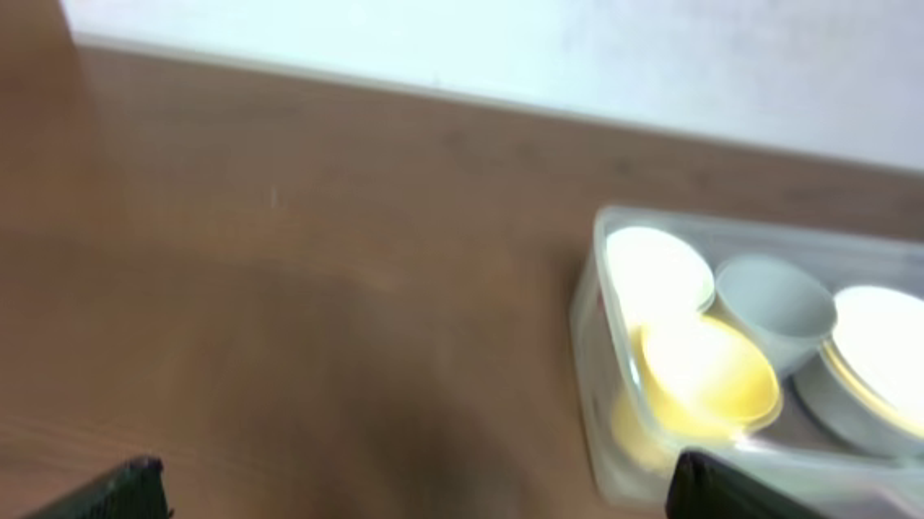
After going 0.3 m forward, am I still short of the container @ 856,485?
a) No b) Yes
a)
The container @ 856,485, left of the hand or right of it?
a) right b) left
a)
